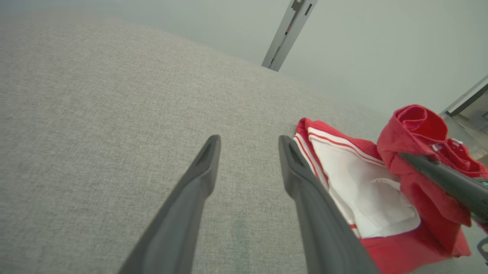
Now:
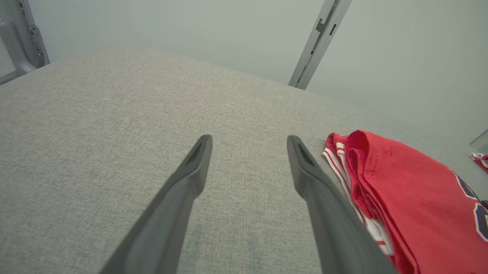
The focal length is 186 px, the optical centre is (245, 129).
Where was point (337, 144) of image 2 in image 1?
[309, 128]
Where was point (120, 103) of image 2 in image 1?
[59, 79]
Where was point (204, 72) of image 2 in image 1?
[167, 45]
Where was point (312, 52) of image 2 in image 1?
[286, 33]
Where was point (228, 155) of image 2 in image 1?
[193, 142]
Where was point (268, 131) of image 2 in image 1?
[238, 115]
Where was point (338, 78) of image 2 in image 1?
[310, 62]
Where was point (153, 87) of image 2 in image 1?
[103, 61]
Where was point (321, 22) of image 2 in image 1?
[297, 0]
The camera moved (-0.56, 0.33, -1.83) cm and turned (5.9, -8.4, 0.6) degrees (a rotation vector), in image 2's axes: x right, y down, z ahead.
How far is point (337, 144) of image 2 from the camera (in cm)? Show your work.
Match in image 1: (309, 128)
Lens distortion: small
With the camera's turn undone = (309, 128) rotated by (-5.9, 8.4, -0.6) degrees = (342, 147)
Shift in x = 342 − 337 = 5 px, too small to triangulate
Depth ≈ 24.2 cm
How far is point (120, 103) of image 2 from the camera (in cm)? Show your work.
Match in image 1: (59, 79)
Lens distortion: too large to triangulate
Depth ≈ 23.2 cm
